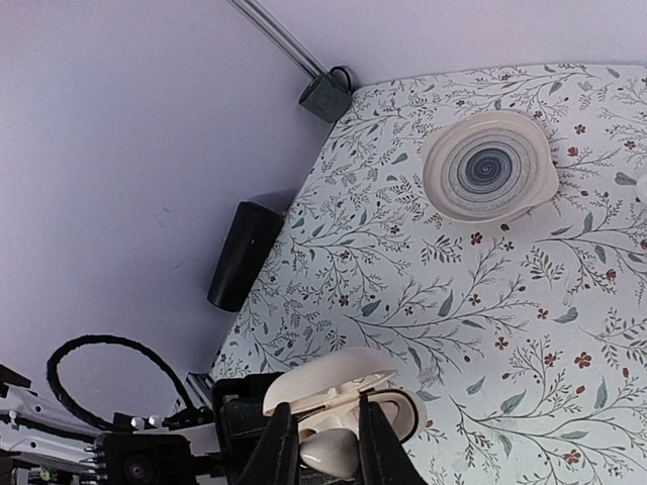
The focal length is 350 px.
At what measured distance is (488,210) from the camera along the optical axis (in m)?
0.397

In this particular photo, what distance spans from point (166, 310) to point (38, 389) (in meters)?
0.322

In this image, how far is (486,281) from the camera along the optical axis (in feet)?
1.212

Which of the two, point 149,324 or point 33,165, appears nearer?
point 33,165

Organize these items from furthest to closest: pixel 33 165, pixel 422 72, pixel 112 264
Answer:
pixel 422 72 → pixel 112 264 → pixel 33 165

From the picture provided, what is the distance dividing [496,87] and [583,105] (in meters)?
0.156

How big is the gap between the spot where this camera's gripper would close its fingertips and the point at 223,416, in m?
0.102

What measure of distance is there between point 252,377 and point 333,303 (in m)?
0.320

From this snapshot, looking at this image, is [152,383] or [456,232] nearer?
[456,232]

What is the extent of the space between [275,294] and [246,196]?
0.748 feet

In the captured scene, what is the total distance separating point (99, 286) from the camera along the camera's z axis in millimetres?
535

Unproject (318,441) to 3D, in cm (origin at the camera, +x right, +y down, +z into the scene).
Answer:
(-0.1, 4.9, 7.5)

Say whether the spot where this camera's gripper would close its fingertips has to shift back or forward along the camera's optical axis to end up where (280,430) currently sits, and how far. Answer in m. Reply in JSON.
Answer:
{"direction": "back", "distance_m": 0.020}

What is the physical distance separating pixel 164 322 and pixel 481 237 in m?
0.590

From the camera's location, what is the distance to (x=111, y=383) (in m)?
0.570

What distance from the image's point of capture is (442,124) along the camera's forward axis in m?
0.524

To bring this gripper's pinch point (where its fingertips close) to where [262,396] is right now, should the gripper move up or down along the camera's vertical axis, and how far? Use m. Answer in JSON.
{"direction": "down", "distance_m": 0.032}

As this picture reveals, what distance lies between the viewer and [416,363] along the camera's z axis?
0.382m

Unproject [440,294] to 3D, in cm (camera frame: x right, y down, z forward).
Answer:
(14.1, 6.6, 40.3)

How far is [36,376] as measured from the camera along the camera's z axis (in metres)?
0.458

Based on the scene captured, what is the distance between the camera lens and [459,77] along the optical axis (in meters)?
0.544

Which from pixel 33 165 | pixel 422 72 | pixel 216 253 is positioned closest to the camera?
pixel 33 165

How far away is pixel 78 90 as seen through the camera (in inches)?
17.61

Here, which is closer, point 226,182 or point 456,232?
point 456,232

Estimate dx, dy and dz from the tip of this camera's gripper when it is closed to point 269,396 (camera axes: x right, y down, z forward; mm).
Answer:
(-22, 5, 25)

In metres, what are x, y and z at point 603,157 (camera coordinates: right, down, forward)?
(0.342, -0.103, 0.319)

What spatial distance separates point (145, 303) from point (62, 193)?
26.1 centimetres
